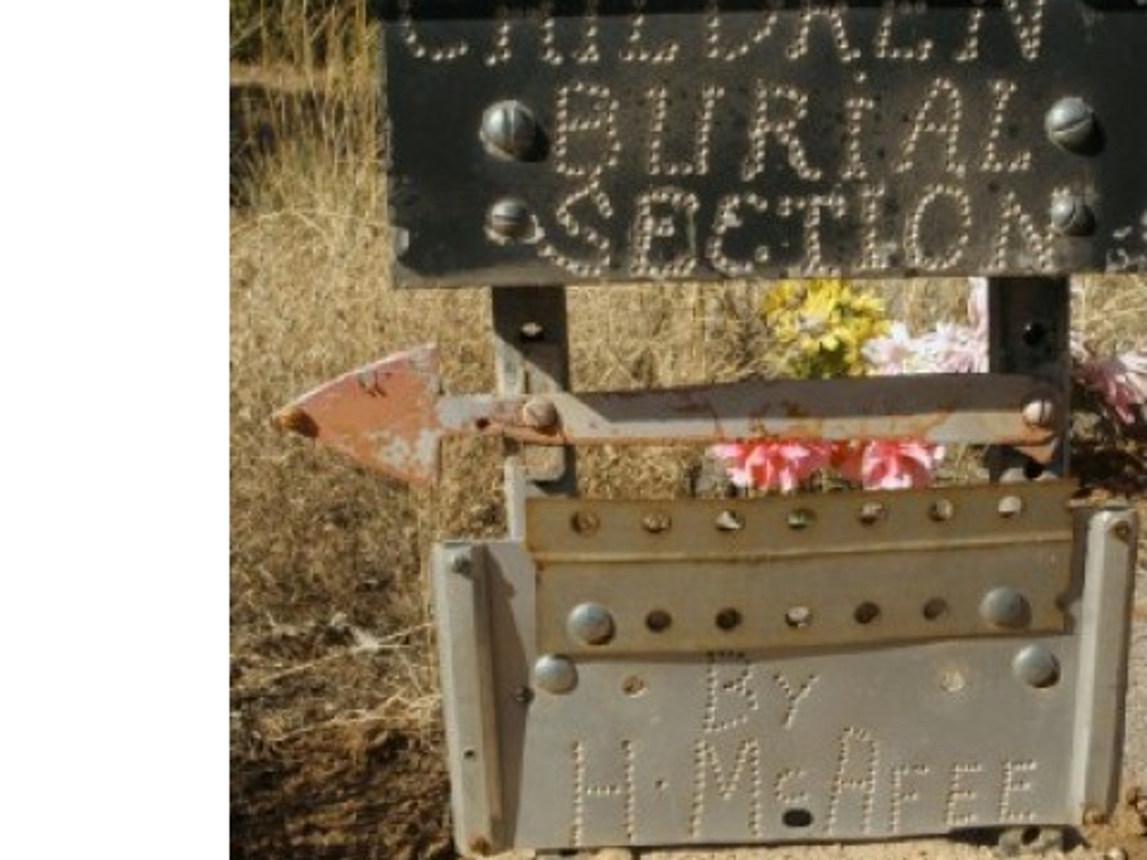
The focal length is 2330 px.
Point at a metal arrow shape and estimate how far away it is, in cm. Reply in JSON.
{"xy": [746, 409], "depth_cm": 102.4}
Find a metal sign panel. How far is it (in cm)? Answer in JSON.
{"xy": [765, 113], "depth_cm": 97.2}
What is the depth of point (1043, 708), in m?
1.05
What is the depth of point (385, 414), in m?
1.01
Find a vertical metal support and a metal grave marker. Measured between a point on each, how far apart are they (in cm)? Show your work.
Vertical metal support: at (1102, 658), depth ≈ 104.5 cm
Metal grave marker: at (758, 177), depth ≈ 97.5 cm
Difference across the image ≈ 26.1 cm
Depth difference = 104.5 - 97.5 = 7.0 cm
Distance = √(difference across the image² + depth difference²) = √(26.1² + 7.0²) = 27.0 cm
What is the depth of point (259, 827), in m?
1.50
